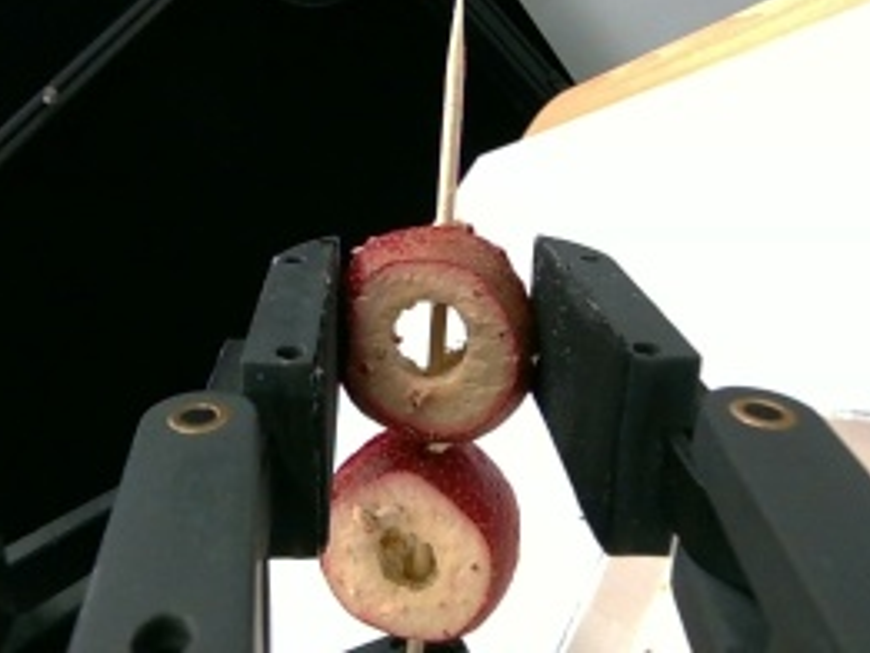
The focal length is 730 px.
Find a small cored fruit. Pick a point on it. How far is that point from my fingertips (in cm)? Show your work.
Where the fingertips would meet: pixel (432, 294), depth ~ 11.2 cm
Small cored fruit: pixel (438, 264), depth ~ 9.5 cm
Forward = object depth - fingertip depth = 9.5 - 11.2 = -1.7 cm
Right of the fingertips ~ -0.1 cm
Down from the fingertips ~ -0.5 cm
Distance = sqrt(forward**2 + right**2 + down**2) = sqrt((-1.7)**2 + (-0.1)**2 + (-0.5)**2) = 1.8 cm
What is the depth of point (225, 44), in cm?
129.9
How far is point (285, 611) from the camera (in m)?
0.355
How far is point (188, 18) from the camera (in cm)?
127.2
